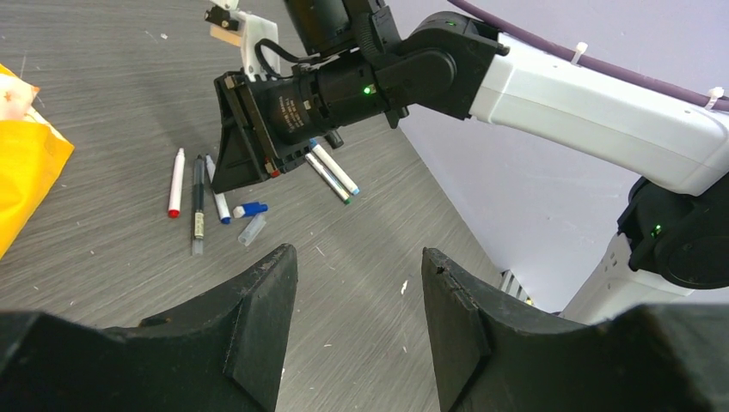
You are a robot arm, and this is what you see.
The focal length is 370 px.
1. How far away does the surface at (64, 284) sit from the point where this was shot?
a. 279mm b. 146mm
a.
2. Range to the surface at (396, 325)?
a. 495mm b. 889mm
a.
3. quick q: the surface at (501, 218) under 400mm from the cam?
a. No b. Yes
a.
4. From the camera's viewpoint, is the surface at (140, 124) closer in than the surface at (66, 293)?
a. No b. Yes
a.
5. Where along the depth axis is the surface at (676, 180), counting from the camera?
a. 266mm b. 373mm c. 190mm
a.
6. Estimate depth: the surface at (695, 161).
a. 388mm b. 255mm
b.
